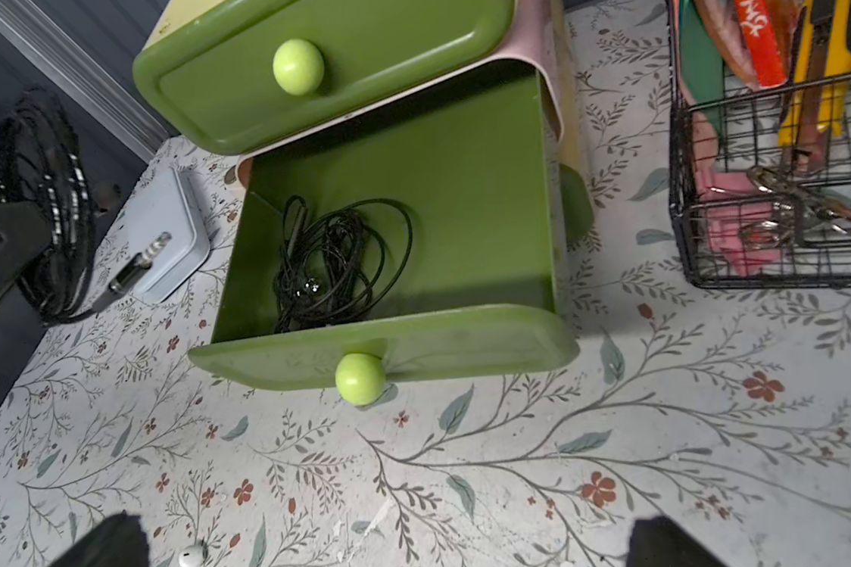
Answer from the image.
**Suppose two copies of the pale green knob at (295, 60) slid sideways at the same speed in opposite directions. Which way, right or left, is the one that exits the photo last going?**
Right.

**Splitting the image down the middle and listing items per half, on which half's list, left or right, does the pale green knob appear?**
Left.

